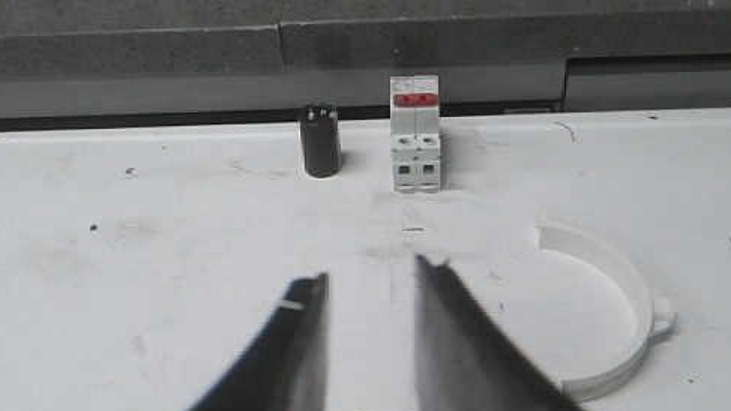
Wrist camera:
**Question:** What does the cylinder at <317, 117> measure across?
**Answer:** 1.1 in

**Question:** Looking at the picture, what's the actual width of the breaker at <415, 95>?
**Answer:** 1.4 in

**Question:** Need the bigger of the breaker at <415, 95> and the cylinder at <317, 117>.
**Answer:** The breaker

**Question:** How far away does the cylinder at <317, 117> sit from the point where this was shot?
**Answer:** 21.4 in

